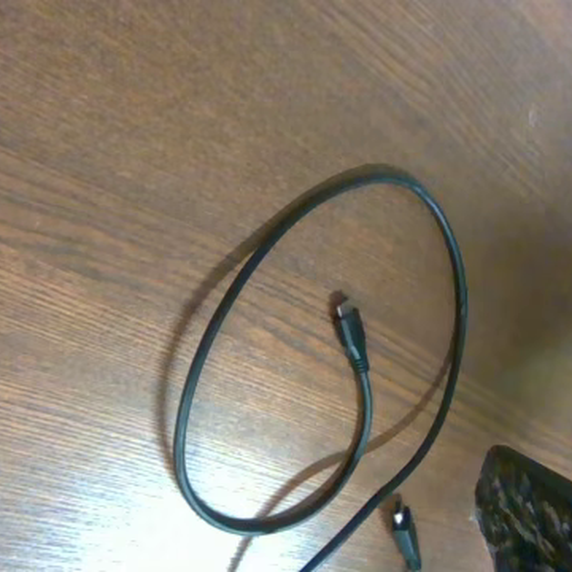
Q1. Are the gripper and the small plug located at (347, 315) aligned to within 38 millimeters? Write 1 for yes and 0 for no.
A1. 0

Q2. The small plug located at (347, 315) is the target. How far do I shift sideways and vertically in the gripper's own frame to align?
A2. right 6.1 centimeters, then down 7.2 centimeters

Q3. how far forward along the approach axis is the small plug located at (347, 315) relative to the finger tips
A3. 18.7 centimeters

